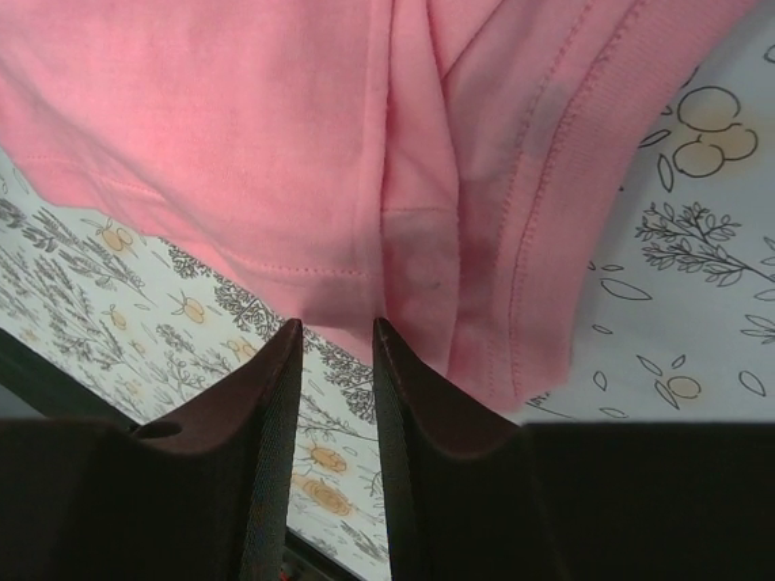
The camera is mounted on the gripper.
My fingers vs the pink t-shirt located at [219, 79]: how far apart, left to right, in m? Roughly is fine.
left by 0.03 metres
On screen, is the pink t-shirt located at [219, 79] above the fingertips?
yes
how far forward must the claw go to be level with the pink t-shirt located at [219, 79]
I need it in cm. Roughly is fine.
3 centimetres
